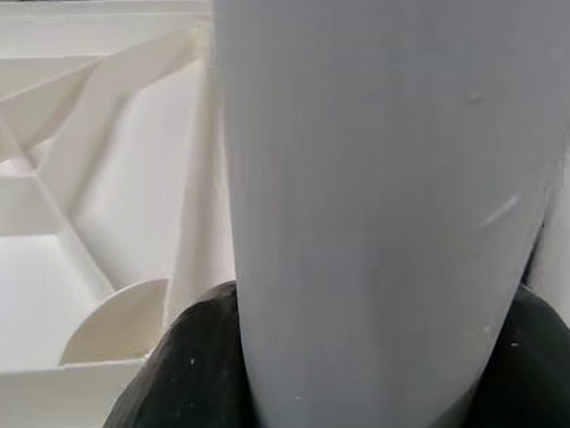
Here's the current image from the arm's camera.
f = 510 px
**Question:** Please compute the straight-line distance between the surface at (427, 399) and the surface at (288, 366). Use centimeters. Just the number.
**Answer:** 1.7

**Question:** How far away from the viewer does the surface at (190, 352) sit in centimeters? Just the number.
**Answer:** 6.3

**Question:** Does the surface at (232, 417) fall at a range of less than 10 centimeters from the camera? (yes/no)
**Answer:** Yes

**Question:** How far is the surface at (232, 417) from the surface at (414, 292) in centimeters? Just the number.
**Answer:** 2.7

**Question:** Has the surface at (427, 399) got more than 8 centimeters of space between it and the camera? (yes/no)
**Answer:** No

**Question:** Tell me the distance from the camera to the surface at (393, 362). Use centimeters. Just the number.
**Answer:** 5.5

